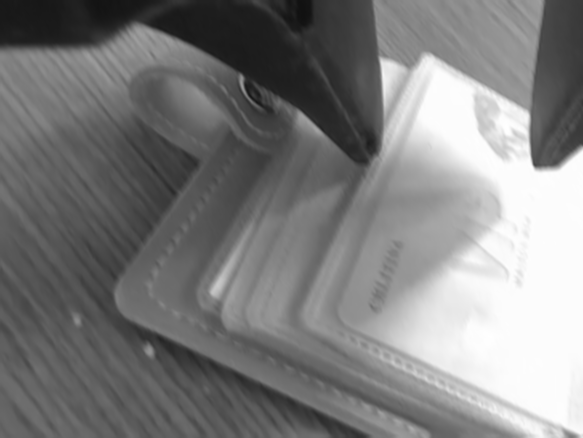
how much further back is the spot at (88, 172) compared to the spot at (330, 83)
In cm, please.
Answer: Close to 3.9 cm.
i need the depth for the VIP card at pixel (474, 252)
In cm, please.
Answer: 13.6 cm, roughly.
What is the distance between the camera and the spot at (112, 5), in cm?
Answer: 4.0 cm, roughly.
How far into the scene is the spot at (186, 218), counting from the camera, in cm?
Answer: 12.9 cm or so.
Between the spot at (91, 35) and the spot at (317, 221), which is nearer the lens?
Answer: The closer one is the spot at (91, 35).
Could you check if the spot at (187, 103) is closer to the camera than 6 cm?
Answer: No.
